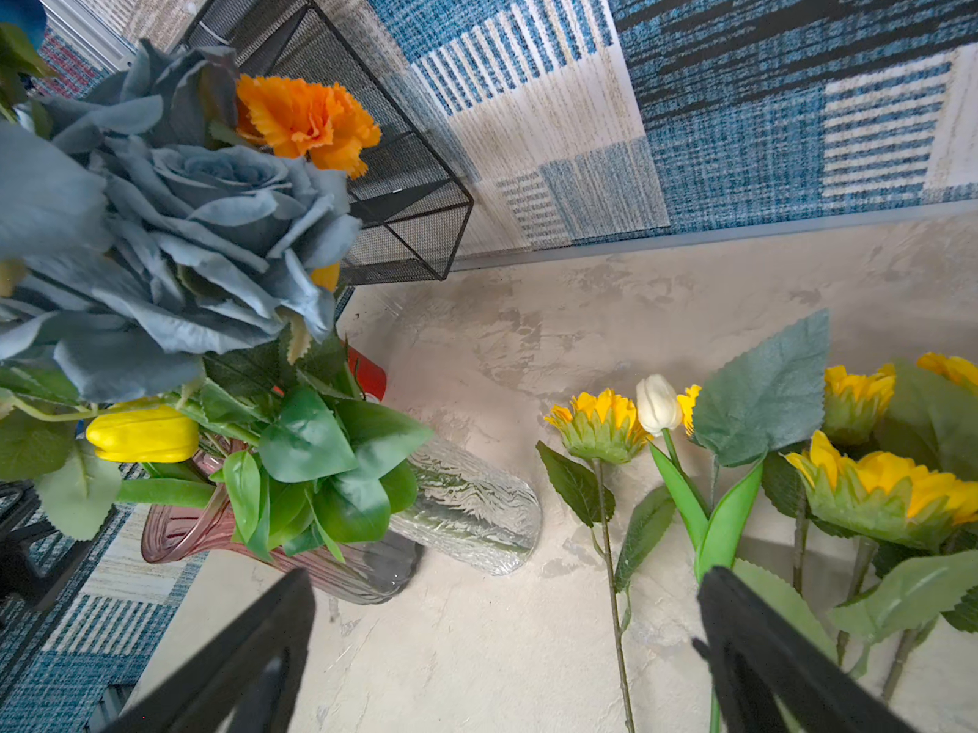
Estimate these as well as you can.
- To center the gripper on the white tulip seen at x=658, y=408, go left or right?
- I'm going with right.
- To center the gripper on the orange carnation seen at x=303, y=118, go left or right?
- I'm going with left.
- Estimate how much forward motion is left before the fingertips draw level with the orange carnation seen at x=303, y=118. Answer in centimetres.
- About 15.9 centimetres, forward only.
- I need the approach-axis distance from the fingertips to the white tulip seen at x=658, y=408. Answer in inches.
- 8.3 inches in the pointing direction.
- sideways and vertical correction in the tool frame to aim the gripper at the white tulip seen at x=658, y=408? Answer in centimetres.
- The gripper should go 11.5 centimetres right and 8.4 centimetres down.
